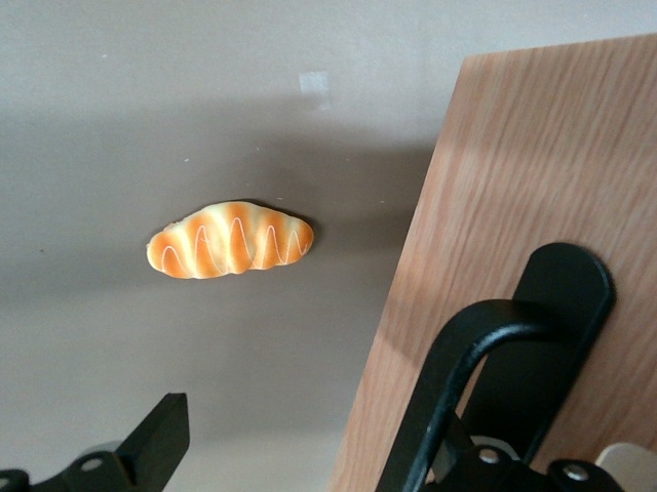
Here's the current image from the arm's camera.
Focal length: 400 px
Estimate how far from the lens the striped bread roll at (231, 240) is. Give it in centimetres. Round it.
31 centimetres or so.
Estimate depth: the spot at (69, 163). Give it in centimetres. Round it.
Looks like 30 centimetres.
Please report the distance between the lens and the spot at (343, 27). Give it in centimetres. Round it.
31 centimetres, roughly.
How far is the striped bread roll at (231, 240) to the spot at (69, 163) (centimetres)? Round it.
Best guess: 13 centimetres.
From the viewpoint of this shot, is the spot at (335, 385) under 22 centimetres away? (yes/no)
No
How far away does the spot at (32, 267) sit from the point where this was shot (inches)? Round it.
Looks like 12 inches.
